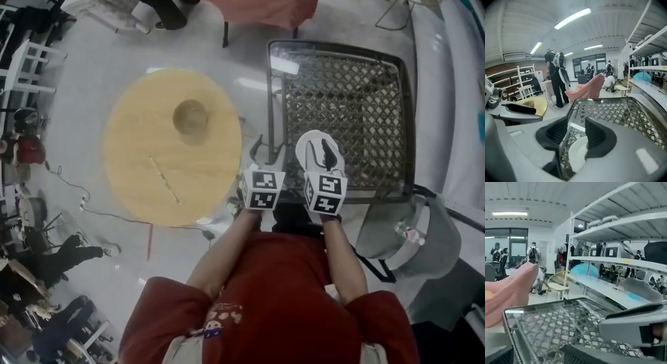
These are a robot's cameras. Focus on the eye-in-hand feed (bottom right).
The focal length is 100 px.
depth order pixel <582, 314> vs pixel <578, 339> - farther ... pixel <582, 314>
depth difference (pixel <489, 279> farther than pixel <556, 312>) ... 107.7 centimeters
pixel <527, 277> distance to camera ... 71.7 centimeters
